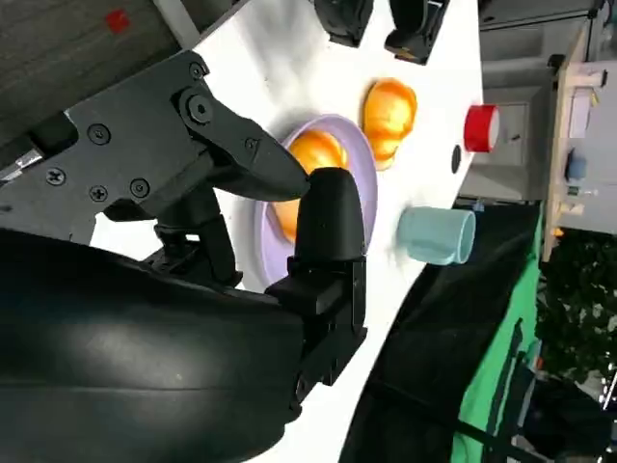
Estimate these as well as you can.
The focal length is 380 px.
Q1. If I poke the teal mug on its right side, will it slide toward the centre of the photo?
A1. Yes.

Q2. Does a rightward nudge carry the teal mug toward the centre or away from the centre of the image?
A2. Away from the centre.

